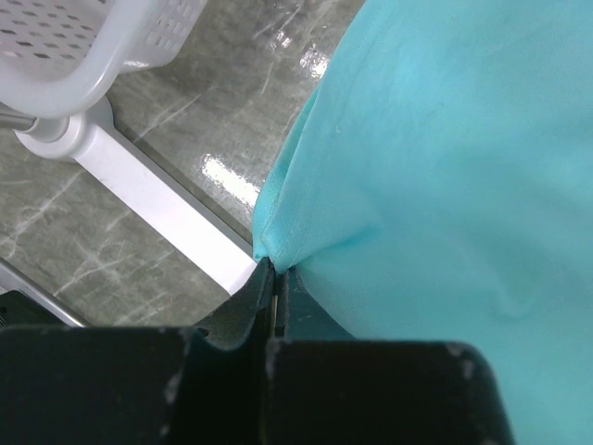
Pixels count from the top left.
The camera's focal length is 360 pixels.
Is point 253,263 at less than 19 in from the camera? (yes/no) Yes.
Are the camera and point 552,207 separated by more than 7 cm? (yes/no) Yes.
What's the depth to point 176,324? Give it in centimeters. Roughly 27.8 cm from the viewpoint.
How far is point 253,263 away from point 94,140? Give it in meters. It's about 0.132 m.
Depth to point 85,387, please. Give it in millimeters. It's about 31 mm away.
